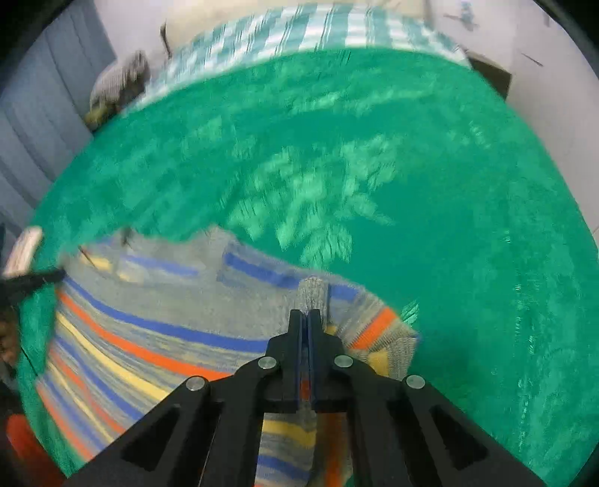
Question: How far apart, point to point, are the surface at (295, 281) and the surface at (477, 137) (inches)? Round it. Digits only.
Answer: 10

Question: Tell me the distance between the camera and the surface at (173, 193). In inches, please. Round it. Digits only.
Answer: 9

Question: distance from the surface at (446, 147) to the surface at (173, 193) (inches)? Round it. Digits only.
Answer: 12

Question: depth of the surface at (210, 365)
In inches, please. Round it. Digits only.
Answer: 5

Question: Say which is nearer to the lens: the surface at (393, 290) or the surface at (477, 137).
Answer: surface at (393, 290)

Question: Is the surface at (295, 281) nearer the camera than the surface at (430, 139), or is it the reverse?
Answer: surface at (295, 281)

